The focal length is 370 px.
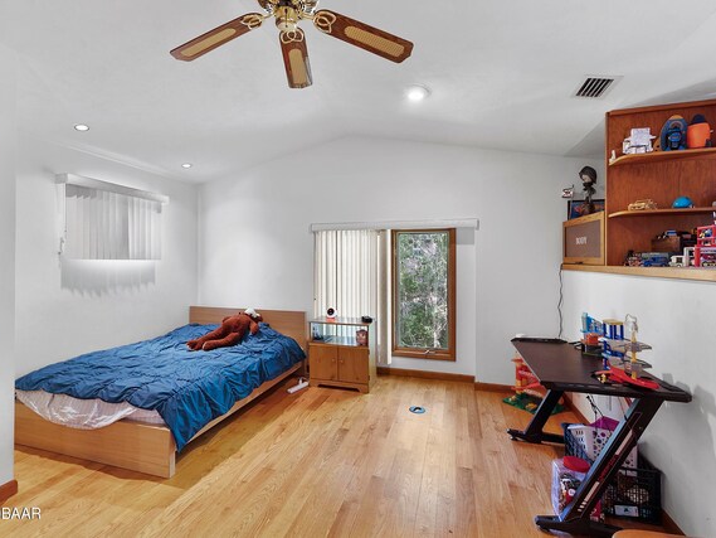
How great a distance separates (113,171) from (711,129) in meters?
5.16

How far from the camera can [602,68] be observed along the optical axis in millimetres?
2190

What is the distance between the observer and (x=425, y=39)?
2077mm

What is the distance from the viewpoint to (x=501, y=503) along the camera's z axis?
2155 mm

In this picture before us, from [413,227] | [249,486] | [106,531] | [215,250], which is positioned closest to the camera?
[106,531]

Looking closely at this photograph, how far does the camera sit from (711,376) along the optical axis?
5.55 ft

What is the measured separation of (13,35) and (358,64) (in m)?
1.98

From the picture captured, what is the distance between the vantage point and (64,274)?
329cm

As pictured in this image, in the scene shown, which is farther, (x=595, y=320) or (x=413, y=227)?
(x=413, y=227)

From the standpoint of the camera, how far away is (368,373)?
3.89 meters

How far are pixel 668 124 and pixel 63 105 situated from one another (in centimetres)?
433

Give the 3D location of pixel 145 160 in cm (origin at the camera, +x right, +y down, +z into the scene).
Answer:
(-233, -118, 396)

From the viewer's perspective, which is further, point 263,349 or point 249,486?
point 263,349

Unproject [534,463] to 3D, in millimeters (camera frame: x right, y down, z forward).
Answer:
(1201, 1327, 2594)

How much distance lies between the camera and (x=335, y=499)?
7.04 ft

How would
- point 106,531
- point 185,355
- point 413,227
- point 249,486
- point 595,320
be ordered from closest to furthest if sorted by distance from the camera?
point 106,531 → point 249,486 → point 595,320 → point 185,355 → point 413,227

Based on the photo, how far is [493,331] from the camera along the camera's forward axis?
3986 mm

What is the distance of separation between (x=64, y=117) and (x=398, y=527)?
369 cm

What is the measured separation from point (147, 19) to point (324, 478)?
287 cm

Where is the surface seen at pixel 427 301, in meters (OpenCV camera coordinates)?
(0.80, 0.38, 4.38)

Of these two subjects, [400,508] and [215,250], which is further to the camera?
[215,250]

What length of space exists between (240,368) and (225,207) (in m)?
2.51

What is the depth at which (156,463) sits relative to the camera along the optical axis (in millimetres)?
2317
